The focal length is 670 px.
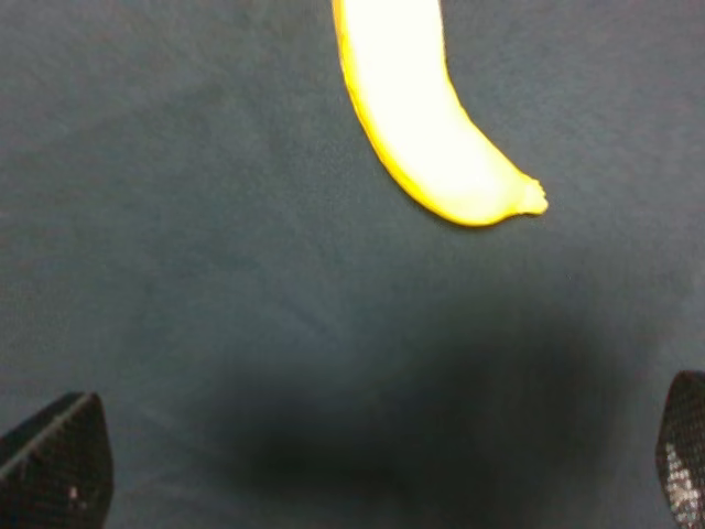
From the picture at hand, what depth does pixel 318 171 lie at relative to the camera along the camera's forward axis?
0.776 ft

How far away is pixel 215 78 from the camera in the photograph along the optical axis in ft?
0.738

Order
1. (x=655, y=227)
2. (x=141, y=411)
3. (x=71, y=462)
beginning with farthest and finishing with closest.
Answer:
(x=655, y=227), (x=141, y=411), (x=71, y=462)

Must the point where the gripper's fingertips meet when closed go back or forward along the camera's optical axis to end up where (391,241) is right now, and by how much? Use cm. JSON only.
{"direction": "forward", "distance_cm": 12.2}

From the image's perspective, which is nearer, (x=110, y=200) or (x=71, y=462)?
(x=71, y=462)

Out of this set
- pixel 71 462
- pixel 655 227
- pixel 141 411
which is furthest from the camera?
pixel 655 227

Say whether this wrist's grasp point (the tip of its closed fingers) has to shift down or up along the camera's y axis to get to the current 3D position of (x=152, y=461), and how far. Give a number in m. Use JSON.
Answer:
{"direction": "down", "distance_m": 0.040}

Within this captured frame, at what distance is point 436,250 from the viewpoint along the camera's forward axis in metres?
0.250

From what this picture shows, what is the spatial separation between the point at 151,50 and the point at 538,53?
0.443ft

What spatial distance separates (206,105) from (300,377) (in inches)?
4.05

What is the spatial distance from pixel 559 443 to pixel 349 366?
0.096 m

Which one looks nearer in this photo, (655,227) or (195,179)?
(195,179)

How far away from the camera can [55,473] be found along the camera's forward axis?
0.328 ft

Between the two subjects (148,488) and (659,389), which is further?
(659,389)

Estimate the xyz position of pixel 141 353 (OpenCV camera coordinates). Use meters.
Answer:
(-0.077, 0.030, 0.237)

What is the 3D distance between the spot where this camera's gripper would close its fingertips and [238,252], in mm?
127

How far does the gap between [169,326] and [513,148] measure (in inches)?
5.55

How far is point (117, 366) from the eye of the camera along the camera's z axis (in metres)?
0.237

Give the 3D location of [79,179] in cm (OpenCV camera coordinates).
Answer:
(-9.2, -3.0, 22.3)

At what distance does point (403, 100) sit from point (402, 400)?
0.115 m

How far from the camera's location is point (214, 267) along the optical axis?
0.774 ft

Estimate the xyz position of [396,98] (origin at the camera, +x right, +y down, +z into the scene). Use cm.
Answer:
(1.2, -5.4, 21.4)

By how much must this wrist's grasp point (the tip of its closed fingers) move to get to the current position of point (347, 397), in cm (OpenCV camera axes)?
(-0.8, 1.9, 13.2)

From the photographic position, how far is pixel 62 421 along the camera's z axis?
11.0 centimetres

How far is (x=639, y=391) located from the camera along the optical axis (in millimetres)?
280

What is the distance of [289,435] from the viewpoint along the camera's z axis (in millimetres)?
254

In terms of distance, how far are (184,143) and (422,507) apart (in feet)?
0.553
